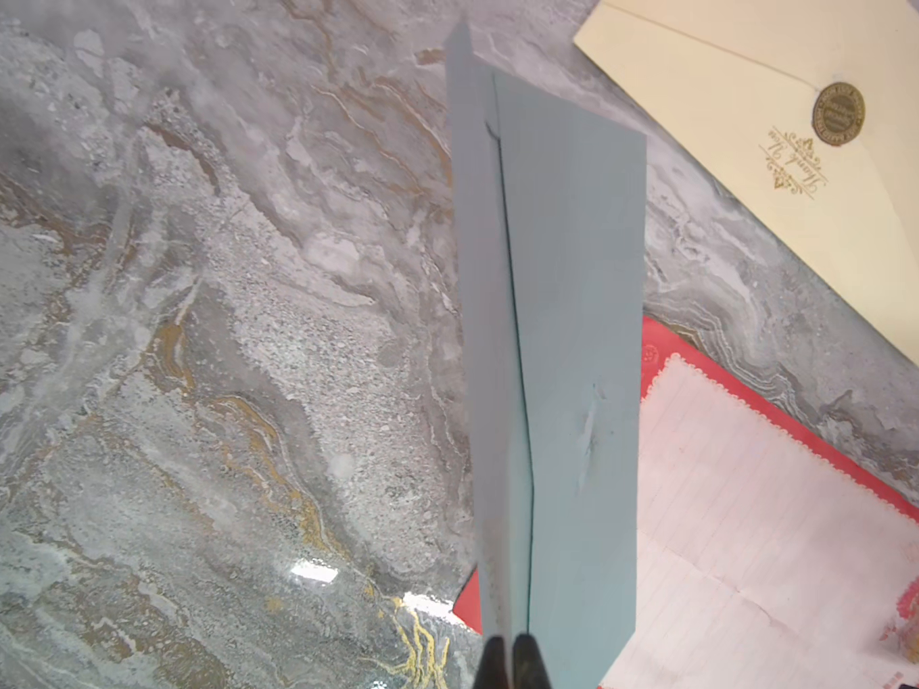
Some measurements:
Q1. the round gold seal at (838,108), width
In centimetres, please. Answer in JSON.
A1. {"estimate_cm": 2.4}

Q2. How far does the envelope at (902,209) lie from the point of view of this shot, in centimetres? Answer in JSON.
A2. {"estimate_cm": 21.4}

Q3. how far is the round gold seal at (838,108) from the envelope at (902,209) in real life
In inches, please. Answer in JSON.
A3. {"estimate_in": 2.1}

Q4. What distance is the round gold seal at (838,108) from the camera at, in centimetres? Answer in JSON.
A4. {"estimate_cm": 20.7}

